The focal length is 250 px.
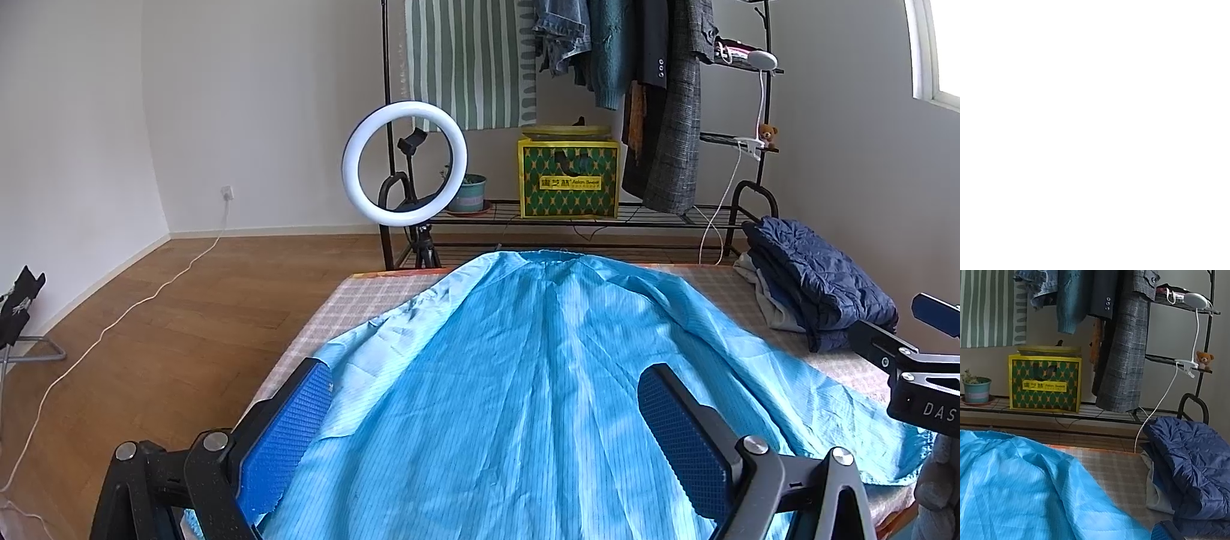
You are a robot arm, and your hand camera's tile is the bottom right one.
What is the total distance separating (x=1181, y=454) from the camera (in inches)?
20.49

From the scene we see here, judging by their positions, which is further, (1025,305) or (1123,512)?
(1025,305)

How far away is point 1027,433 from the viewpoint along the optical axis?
1.456 meters

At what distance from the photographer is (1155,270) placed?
920mm

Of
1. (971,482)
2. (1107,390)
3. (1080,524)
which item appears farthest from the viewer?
(1107,390)

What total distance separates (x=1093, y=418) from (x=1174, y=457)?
2.572 ft

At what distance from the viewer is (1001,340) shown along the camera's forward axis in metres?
1.171

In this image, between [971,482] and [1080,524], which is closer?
[1080,524]

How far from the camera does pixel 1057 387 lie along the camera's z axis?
1.185 meters

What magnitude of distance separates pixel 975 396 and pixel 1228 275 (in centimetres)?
190.5

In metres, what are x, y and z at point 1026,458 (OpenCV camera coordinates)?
(-0.170, 0.133, 0.613)

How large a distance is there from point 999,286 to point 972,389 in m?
0.547

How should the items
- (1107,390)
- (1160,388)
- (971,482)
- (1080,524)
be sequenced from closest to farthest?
(1080,524), (971,482), (1107,390), (1160,388)

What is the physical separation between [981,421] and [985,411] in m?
0.431

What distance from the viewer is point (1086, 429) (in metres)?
1.611

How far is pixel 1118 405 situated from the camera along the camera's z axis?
1073mm

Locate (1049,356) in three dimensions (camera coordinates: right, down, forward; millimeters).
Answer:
(-203, -224, 1144)

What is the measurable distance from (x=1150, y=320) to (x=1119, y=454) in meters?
1.131

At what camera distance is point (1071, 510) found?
1.356ft

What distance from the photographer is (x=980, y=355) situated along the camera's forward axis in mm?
1498

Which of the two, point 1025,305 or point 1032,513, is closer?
point 1032,513

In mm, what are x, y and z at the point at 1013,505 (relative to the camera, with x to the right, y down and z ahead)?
(-155, 192, 442)

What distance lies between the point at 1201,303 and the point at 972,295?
1038 mm
